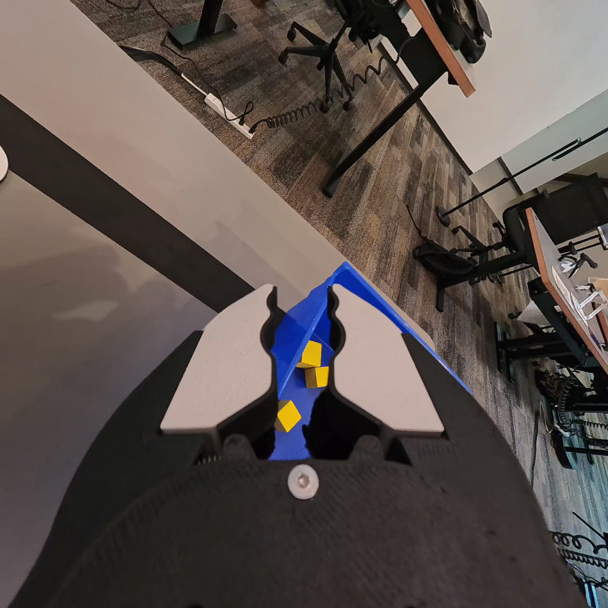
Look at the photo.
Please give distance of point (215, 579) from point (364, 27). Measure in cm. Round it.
Roughly 226cm in a straight line.

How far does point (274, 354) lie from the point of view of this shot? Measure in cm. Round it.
Maybe 22cm.

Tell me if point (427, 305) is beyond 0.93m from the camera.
Yes.

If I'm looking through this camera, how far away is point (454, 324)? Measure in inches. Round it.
Maybe 85in.

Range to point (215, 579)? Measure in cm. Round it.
Roughly 4cm.

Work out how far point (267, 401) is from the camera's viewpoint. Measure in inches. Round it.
About 3in from the camera.

